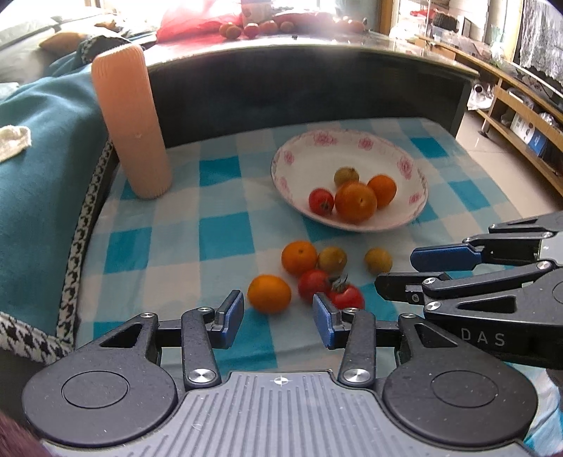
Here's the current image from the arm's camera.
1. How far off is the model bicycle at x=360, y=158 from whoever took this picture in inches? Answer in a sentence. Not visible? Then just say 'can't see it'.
can't see it
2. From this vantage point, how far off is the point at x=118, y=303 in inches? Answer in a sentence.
The point at x=118, y=303 is at a depth of 8.1 inches.
